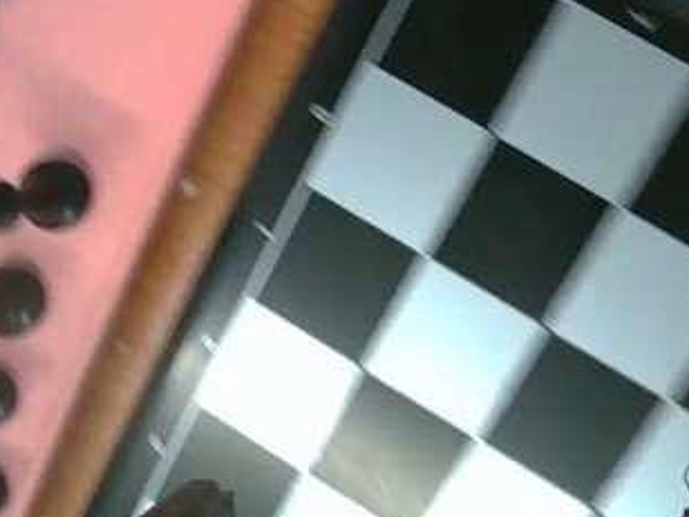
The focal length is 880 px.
whats closer to the camera the spot at pixel (517, 34) or the spot at pixel (45, 121)
=> the spot at pixel (517, 34)
i need the depth for the spot at pixel (175, 403)
In centimetres, please. Don't use digits.
=> twenty-three centimetres
Give me the range from the camera to the spot at pixel (233, 486). In centimetres, please. Don't use digits.
=> twenty-three centimetres
Can you measure the spot at pixel (63, 220) to the spot at pixel (175, 403) in centimetres? Don't use digits.
=> six centimetres
need distance the spot at pixel (381, 446) to the spot at pixel (517, 34)
In centimetres, please. Don't use digits.
=> ten centimetres
So how far away from us is the spot at pixel (182, 292) in this picture in centimetres? Don't use digits.
=> twenty-four centimetres
